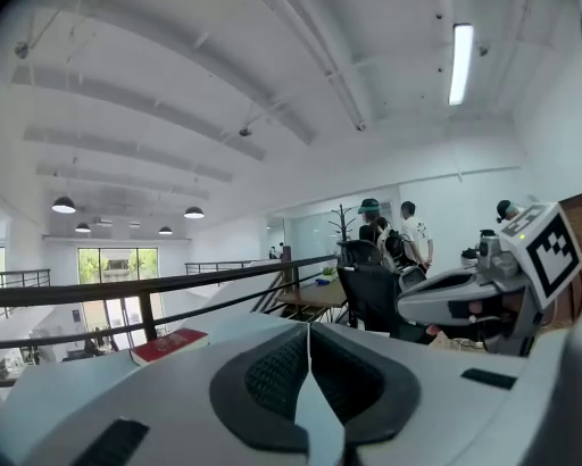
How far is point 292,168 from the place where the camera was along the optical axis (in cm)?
415.0

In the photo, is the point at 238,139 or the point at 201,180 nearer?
the point at 238,139

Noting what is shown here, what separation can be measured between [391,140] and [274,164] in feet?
9.56

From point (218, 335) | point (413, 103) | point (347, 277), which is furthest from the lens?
point (413, 103)

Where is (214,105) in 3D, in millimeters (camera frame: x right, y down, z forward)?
(-1414, -2298, 2615)

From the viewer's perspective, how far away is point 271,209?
450.3 centimetres

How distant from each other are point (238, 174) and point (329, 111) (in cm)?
343.5

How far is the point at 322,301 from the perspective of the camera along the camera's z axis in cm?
120.0

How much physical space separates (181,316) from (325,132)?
13.559 feet

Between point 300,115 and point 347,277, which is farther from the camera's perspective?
point 300,115

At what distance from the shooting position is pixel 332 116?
119.98 inches

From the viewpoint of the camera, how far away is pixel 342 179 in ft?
11.20

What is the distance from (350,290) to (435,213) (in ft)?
8.45

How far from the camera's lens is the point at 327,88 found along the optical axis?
7.700 ft

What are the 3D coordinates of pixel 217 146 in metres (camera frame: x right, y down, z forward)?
(-1.757, -2.062, 3.756)

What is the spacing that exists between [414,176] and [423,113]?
140.6 cm

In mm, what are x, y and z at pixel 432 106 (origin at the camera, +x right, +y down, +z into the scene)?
(2543, -2441, 2170)

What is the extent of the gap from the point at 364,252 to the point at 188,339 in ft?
3.11

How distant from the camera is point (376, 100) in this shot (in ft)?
7.92

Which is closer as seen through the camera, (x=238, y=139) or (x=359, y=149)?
(x=359, y=149)

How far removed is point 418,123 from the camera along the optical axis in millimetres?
2468

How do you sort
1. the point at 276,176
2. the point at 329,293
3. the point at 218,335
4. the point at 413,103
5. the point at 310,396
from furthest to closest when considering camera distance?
the point at 276,176, the point at 413,103, the point at 329,293, the point at 218,335, the point at 310,396

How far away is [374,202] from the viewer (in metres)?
1.51
